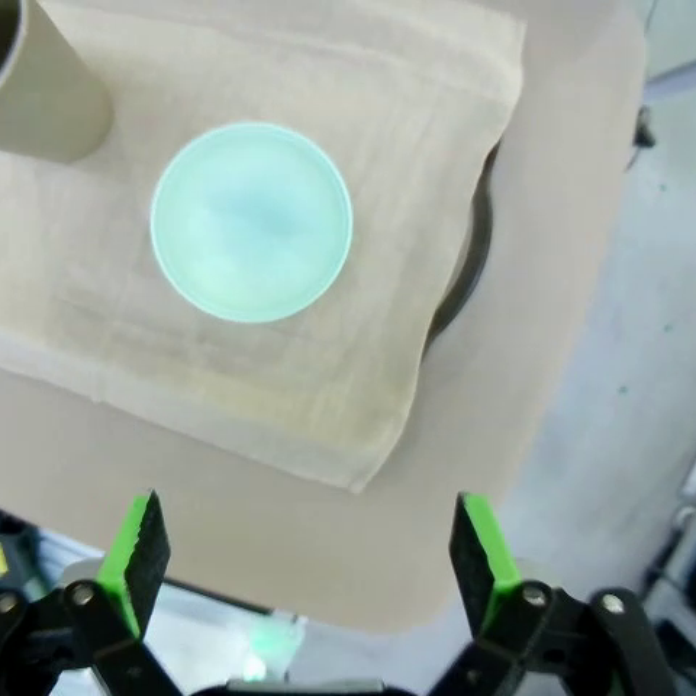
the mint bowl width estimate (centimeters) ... 11.3
